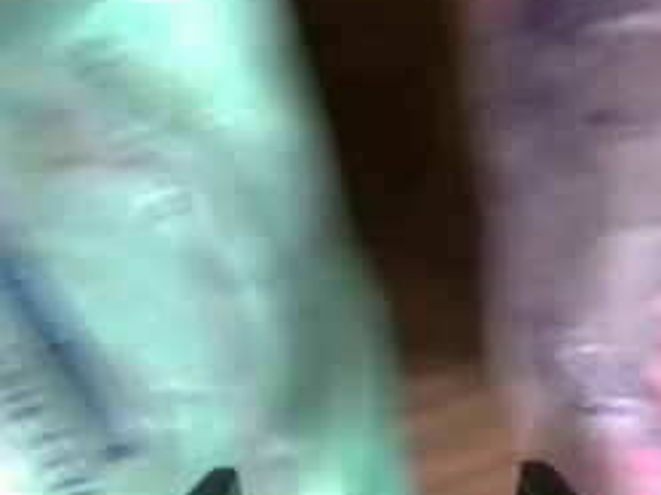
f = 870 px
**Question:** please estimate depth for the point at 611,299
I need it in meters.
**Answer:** 0.077 metres

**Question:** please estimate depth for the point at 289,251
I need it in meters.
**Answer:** 0.106 metres

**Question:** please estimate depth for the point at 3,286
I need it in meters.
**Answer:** 0.100 metres

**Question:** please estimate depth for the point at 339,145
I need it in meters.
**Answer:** 0.126 metres

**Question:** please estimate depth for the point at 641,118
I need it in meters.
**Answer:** 0.070 metres

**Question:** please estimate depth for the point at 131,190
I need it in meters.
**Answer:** 0.098 metres

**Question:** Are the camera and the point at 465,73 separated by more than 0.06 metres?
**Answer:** Yes

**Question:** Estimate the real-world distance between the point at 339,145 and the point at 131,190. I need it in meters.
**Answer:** 0.038 metres

